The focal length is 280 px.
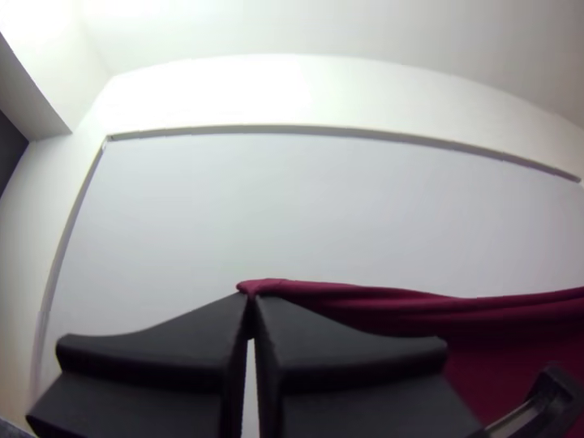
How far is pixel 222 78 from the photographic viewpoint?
33.96 inches

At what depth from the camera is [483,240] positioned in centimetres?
58.3

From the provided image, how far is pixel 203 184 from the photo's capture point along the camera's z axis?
2.200ft

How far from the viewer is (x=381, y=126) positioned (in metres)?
0.734

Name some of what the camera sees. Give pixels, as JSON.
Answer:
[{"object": "t-shirt", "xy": [537, 349]}]

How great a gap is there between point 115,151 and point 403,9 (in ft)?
3.443

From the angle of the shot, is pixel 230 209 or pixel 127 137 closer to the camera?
pixel 230 209

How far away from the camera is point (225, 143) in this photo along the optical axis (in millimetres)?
728

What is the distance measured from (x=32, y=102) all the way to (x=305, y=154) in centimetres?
97.7

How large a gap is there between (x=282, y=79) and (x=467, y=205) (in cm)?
67.4

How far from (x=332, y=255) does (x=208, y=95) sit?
0.644 meters

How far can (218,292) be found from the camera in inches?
21.75

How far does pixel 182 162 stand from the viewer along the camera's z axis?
0.705 meters

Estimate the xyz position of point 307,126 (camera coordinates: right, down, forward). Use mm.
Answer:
(47, -247, 728)

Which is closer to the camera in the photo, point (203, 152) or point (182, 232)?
point (182, 232)

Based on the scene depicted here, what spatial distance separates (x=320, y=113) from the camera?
76.0cm

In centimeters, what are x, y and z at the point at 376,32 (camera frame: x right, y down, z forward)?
(31.2, -62.4, 76.8)

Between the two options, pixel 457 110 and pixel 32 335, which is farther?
pixel 457 110
